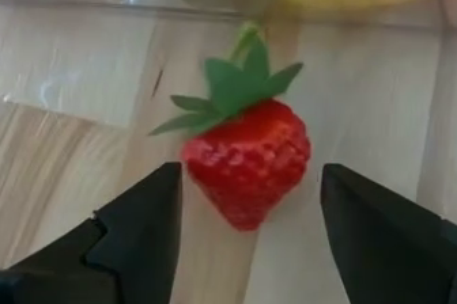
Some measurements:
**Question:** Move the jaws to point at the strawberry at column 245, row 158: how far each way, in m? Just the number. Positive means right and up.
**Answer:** [0.00, 0.01]

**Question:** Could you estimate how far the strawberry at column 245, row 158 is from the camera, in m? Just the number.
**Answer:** 0.10

